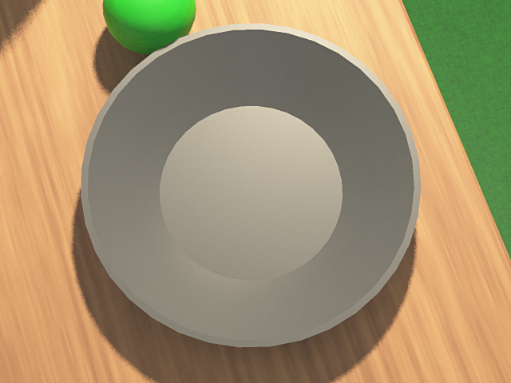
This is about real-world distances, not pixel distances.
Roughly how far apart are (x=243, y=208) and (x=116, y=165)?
5.9cm

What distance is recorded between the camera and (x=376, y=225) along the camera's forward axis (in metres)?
0.47

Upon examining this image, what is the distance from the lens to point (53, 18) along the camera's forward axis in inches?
20.26

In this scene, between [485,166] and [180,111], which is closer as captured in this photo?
[180,111]

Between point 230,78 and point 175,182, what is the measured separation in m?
0.05

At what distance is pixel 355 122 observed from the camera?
0.48 metres

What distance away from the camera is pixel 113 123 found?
477 millimetres

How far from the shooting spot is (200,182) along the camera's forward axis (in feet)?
1.59

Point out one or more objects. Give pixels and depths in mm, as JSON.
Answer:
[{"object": "plate", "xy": [251, 185], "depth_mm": 486}]

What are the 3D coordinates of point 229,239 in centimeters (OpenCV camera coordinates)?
(-1.2, 2.2, 47.8)

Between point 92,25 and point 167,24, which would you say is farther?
point 92,25

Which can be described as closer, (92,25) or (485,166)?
(92,25)

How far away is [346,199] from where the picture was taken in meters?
0.48

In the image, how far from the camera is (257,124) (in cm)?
49.4

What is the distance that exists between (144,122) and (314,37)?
0.09 meters

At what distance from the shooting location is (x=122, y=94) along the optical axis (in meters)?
0.48

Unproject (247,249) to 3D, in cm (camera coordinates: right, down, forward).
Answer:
(-0.4, 2.6, 47.7)

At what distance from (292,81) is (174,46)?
0.185ft
